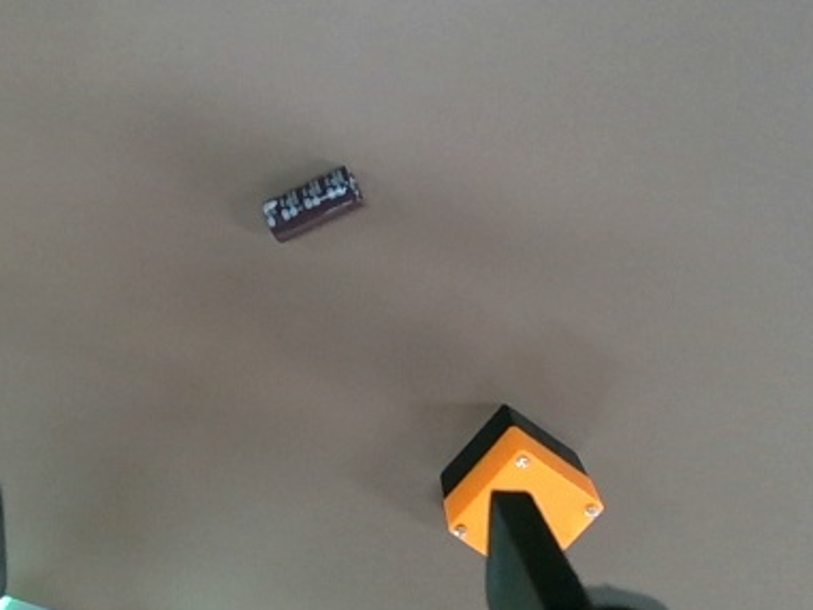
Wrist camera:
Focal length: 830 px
**Identify whether the small dark cylinder near [314, 203] is left or right of the gripper in the image.**
right

**Figure out if the end effector must move up or down in its own image frame to point at the small dark cylinder near [314, 203].**
up

**What forward advance puts the fingertips level with the small dark cylinder near [314, 203]?**
~37.7 centimeters

